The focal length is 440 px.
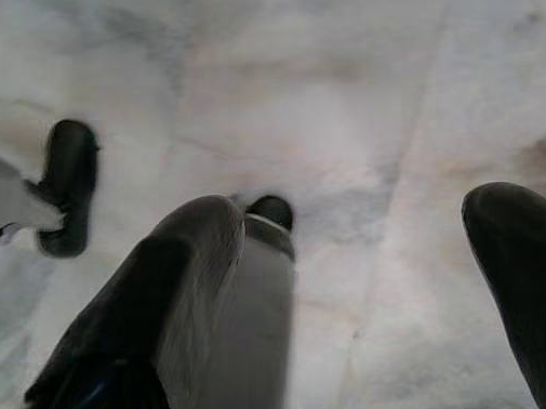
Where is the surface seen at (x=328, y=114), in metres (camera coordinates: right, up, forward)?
(0.079, 0.127, 0.608)

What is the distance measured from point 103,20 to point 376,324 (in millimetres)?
583

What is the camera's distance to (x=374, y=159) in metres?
0.608

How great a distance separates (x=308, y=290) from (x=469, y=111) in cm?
33.9

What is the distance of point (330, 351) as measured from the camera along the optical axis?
64.0cm

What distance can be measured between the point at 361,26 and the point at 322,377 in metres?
0.505

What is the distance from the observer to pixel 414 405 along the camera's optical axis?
25.33 inches

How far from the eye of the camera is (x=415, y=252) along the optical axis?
614 millimetres

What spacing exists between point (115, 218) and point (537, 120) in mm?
617

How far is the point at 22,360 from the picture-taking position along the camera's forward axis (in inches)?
27.17

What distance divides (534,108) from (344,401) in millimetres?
503

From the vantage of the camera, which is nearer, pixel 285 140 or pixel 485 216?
pixel 485 216

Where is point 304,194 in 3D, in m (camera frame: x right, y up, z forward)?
(0.046, 0.015, 0.622)

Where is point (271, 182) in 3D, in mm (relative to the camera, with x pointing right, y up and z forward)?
(0, 32, 624)

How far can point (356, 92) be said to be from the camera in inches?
23.70

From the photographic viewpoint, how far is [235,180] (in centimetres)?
62.9

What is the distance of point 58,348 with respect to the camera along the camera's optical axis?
66mm

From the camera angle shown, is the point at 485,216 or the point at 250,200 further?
the point at 250,200

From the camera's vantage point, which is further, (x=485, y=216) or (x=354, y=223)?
(x=354, y=223)

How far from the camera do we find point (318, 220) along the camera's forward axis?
623 millimetres

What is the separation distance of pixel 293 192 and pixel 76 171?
30.2 cm
